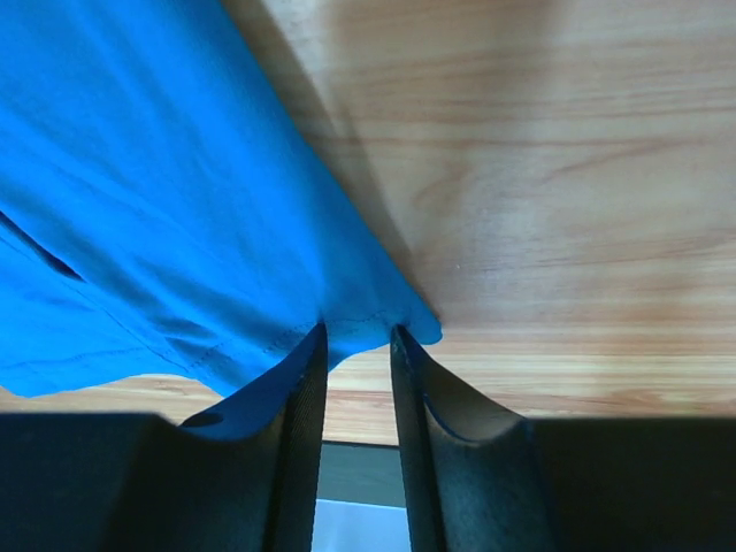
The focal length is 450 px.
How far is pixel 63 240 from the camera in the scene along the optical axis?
126 mm

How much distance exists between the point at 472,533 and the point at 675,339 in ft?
0.38

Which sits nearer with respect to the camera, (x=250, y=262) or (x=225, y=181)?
(x=225, y=181)

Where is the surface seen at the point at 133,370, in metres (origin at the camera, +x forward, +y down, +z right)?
(0.194, 0.042, -0.100)

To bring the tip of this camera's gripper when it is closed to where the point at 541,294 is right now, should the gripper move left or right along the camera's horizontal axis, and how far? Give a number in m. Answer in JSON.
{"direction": "right", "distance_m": 0.051}

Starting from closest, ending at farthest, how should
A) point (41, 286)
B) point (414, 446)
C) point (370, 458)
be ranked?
point (414, 446), point (41, 286), point (370, 458)

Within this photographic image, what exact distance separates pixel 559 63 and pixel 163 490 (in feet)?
0.28

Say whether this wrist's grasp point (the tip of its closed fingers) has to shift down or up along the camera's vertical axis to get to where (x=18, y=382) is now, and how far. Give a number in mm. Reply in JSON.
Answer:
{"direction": "down", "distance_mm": 33}

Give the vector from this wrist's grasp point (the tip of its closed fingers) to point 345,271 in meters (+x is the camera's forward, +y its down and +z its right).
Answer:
(-0.026, -0.021, -0.004)

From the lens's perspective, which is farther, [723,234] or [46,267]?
[46,267]

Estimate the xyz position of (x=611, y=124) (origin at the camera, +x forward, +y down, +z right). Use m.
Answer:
(0.083, -0.028, 0.047)

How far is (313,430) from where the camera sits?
0.10m

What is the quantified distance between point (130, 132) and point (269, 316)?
70 millimetres

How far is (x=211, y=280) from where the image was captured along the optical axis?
0.446ft

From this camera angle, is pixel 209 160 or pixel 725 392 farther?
pixel 725 392

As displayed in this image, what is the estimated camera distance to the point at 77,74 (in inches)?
3.46

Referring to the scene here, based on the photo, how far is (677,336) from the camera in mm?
131

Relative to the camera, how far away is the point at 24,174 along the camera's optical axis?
4.36 inches

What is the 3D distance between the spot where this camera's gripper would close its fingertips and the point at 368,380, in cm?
4.1

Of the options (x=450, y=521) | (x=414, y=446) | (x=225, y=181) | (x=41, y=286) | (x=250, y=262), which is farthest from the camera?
(x=41, y=286)

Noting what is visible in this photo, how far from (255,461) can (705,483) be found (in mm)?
43

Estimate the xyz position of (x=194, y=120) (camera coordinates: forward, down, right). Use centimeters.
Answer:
(9.2, -3.2, -3.5)

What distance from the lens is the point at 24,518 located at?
2.9 cm

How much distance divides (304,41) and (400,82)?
0.02m

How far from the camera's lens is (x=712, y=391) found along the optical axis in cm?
15.4

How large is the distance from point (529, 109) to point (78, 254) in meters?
0.13

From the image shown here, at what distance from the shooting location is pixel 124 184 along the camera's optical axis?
10.9 cm
